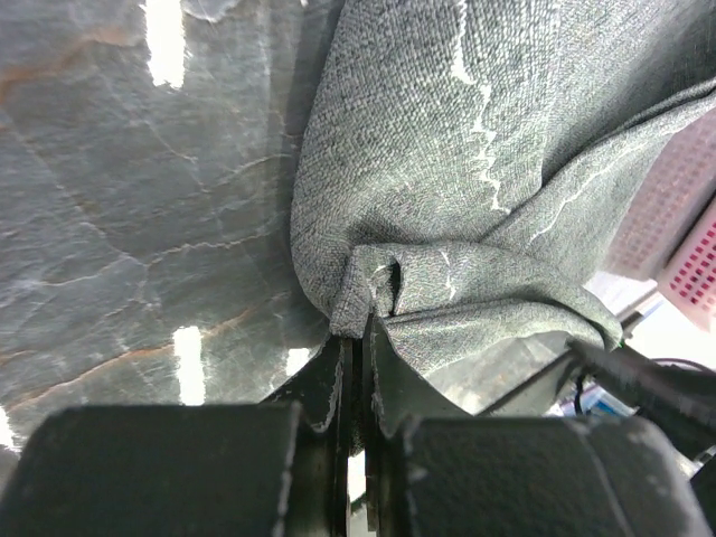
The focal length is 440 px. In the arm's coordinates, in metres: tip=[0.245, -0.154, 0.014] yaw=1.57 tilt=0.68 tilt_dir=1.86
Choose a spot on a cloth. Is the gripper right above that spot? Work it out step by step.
Cloth: pixel (486, 134)
Spot straight below the gripper: (342, 308)
Error right in the picture ~ 0.053 m
Error up in the picture ~ 0.053 m
Picture right, in the arm's axes = (cos(yaw), sin(yaw)) = (cos(1.57), sin(1.57)) = (0.001, 1.000)
Picture up, in the arm's axes = (-sin(yaw), cos(yaw)) = (-1.000, 0.001)
Move = error right * picture right + error up * picture up = 0.053 * (0.001, 1.000) + 0.053 * (-1.000, 0.001) = (-0.053, 0.053) m
Goal = tip + move = (0.245, -0.154) + (-0.053, 0.053) = (0.192, -0.101) m
Length of the move = sqrt((-0.053)**2 + 0.053**2) = 0.075 m
Lined up (within 0.02 m)? 0.075 >= 0.02, so no
